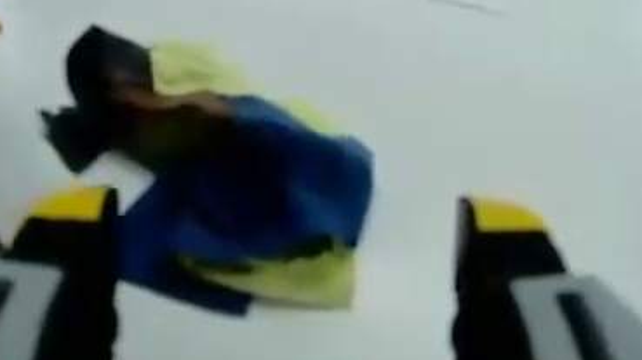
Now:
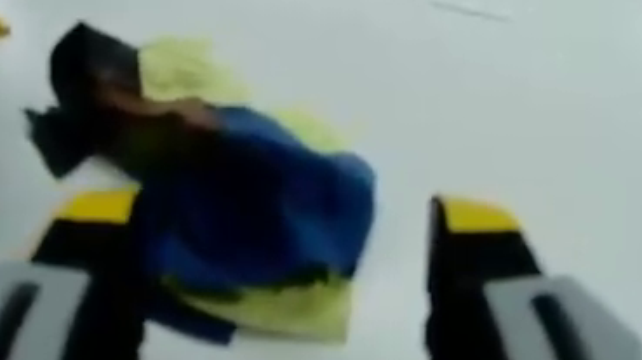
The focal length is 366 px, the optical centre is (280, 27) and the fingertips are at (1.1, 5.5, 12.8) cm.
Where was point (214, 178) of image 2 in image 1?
[227, 162]
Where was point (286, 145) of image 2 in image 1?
[294, 130]
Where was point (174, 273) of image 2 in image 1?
[190, 251]
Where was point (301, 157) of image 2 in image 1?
[308, 140]
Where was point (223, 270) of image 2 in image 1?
[237, 245]
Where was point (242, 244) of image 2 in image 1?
[254, 220]
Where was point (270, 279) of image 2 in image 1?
[280, 251]
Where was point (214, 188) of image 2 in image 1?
[227, 172]
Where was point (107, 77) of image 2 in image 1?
[121, 77]
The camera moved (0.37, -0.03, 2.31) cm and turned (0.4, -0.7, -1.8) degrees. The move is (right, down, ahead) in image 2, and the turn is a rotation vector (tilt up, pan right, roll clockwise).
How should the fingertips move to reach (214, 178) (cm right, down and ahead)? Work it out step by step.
Match in image 1: (227, 162)
Lens distortion: too large to triangulate
Depth by eye: about 18.5 cm
Right of the camera: about -3.5 cm
Down from the camera: about 8.2 cm
Offset = (right, down, depth) - fingertips = (-3.5, 8.2, 18.5) - (1.1, 5.5, 12.8) = (-4.6, 2.7, 5.7) cm
Is that point where the fingertips would close? no
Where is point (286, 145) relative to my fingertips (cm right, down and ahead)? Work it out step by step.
Match in image 1: (294, 130)
Lens distortion: too large to triangulate
Depth by eye: about 17.3 cm
Right of the camera: about 0.3 cm
Down from the camera: about 5.8 cm
Offset = (right, down, depth) - fingertips = (0.3, 5.8, 17.3) - (1.1, 5.5, 12.8) = (-0.8, 0.3, 4.5) cm
Is that point where the fingertips would close? no
